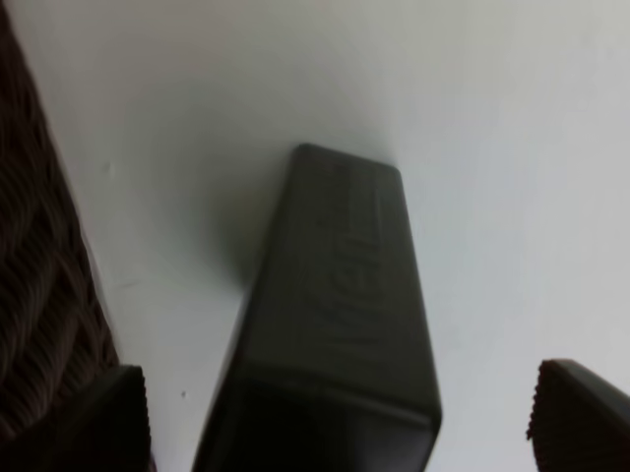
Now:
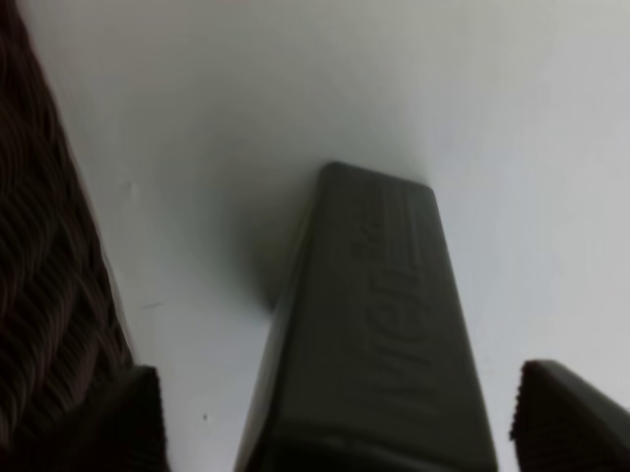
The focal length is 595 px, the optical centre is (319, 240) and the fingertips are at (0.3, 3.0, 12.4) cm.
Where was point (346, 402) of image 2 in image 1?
[303, 349]
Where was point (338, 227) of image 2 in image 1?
[305, 201]
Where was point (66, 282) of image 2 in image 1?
[46, 258]
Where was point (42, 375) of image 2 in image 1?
[24, 342]
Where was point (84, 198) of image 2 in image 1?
[64, 179]
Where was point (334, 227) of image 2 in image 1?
[301, 201]
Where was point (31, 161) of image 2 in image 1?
[13, 141]
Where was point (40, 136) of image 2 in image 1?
[21, 117]
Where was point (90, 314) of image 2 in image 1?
[69, 290]
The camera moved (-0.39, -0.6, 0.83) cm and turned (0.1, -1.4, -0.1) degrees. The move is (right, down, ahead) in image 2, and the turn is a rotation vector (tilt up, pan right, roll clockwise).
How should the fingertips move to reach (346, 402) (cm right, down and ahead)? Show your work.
Same point in image 1: (303, 349)
Lens distortion: small
Corrected for the turn = (303, 349) rotated by (-0.1, 1.4, 0.1) degrees = (317, 350)
Parallax in y = 350 - 402 = -52 px
Pixels from centre = 350 - 240 = 110 px
Depth = (focal length · move down - pixels from centre · move ahead) / parallax = (595 · (-0.6) - 110 · 0.83) / (-52) = (-357 - 91.3) / (-52) = -448.3 / (-52) = 8.6 cm
Right of the camera = (x - centre x) · depth / focal length = (346 - 319) · 8.6 / 595 = 0.4 cm
Down from the camera = (y - centre y) · depth / focal length = (402 - 240) · 8.6 / 595 = 2.3 cm
Offset = (right, down, depth) - fingertips = (0.4, 2.3, 8.6) - (0.3, 3.0, 12.4) = (0.1, -0.7, -3.8) cm
Would the fingertips close on that exact spot? no
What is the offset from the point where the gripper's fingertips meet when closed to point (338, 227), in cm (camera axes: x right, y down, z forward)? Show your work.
Same point in image 1: (305, 201)
Lens distortion: small
Corrected for the turn = (305, 201) rotated by (-0.1, 1.4, 0.1) degrees = (320, 202)
Parallax in y = 202 - 227 = -25 px
Pixels from centre = 202 - 240 = -38 px
Depth = (focal length · move down - pixels from centre · move ahead) / parallax = (595 · (-0.6) - (-38) · 0.83) / (-25) = (-357 - (-31.54)) / (-25) = -325.46 / (-25) = 13.0 cm
Right of the camera = (x - centre x) · depth / focal length = (338 - 319) · 13.0 / 595 = 0.4 cm
Down from the camera = (y - centre y) · depth / focal length = (227 - 240) · 13.0 / 595 = -0.3 cm
Offset = (right, down, depth) - fingertips = (0.4, -0.3, 13.0) - (0.3, 3.0, 12.4) = (0.1, -3.3, 0.6) cm
Would the fingertips close on that exact spot? no
